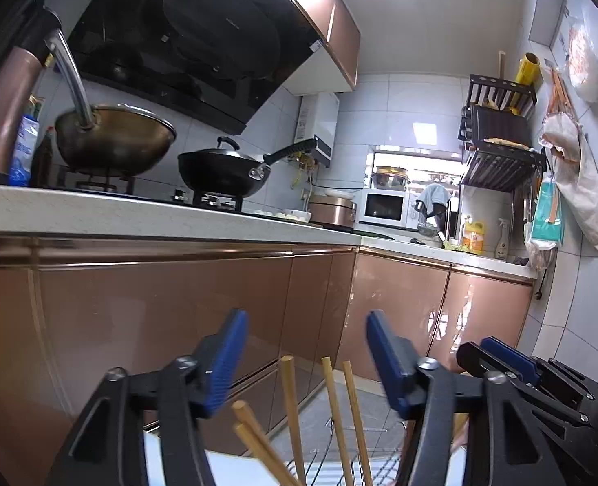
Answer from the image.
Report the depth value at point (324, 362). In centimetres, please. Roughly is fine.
22 cm.

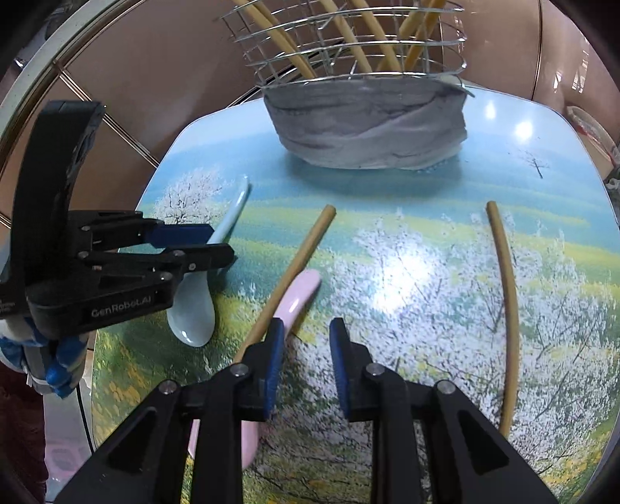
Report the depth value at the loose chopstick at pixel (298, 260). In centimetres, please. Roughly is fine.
16 cm.

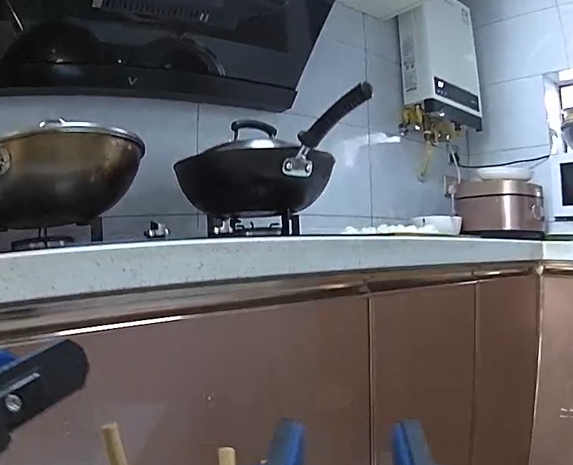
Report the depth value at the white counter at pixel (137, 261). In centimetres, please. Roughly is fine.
44 cm.

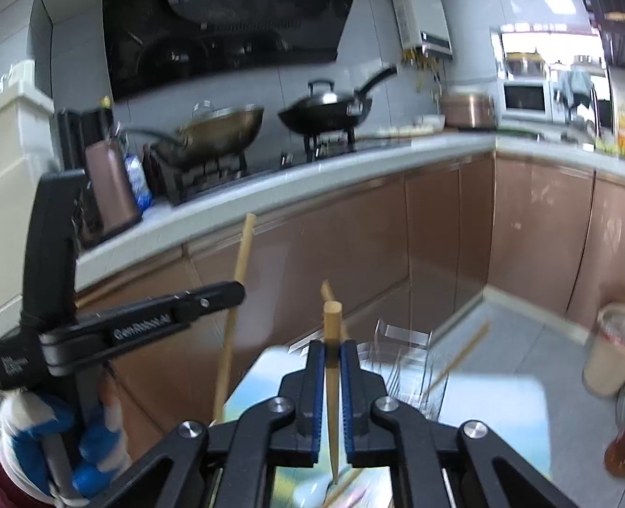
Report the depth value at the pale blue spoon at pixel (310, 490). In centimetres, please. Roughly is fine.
31 cm.

